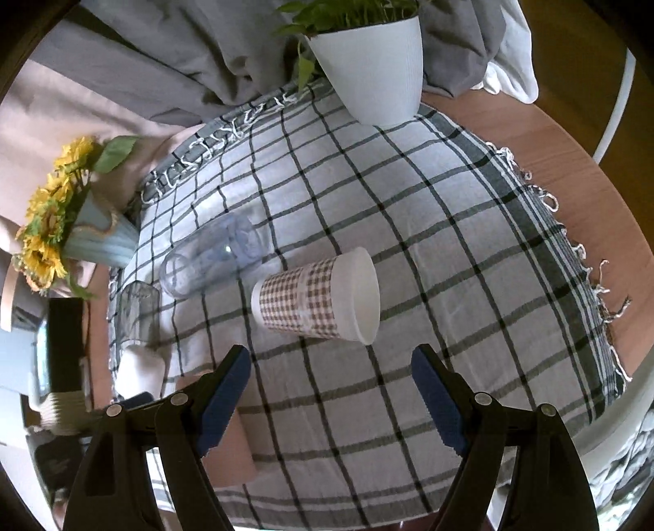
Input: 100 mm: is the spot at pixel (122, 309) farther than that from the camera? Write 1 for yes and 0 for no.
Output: 1
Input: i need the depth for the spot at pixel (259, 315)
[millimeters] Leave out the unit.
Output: 198
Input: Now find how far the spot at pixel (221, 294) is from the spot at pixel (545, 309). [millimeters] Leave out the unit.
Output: 336
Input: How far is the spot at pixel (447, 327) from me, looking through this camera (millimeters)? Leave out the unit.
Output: 190
